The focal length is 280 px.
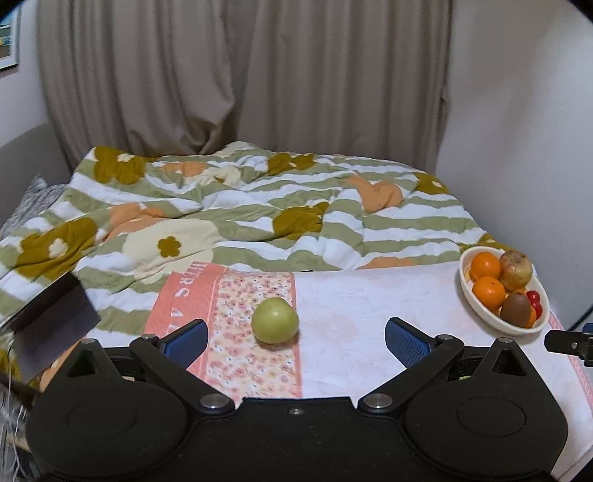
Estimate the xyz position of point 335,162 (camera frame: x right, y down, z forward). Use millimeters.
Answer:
(177, -438, 1206)

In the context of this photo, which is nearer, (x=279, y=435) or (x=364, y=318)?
(x=279, y=435)

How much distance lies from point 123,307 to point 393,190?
37.82 inches

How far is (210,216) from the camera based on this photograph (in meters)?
0.813

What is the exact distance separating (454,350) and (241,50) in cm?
137.6

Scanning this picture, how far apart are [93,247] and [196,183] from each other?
0.426 meters

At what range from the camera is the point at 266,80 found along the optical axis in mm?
1105

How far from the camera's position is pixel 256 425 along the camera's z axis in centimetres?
5.4

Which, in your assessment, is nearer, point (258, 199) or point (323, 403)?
point (323, 403)

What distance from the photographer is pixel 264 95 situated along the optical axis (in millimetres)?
1161

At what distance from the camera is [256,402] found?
6.2 centimetres

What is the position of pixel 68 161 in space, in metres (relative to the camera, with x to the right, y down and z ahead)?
(-1.291, -0.548, 1.088)

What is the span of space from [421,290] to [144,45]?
1403 mm

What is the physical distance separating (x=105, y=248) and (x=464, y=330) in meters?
0.878

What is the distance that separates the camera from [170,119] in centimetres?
109.4

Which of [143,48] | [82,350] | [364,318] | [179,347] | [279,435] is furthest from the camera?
[143,48]

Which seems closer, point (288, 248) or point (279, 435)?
point (279, 435)

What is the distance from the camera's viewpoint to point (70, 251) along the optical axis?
66.4cm

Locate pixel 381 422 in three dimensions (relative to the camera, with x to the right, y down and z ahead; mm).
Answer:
(20, 38, 54)

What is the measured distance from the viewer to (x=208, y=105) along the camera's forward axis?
3.474 feet

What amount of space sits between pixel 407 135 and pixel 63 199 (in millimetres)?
1683

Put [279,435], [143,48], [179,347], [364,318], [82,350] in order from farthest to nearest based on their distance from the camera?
[143,48] > [364,318] > [179,347] > [82,350] > [279,435]

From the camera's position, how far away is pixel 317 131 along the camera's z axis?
4.404 ft
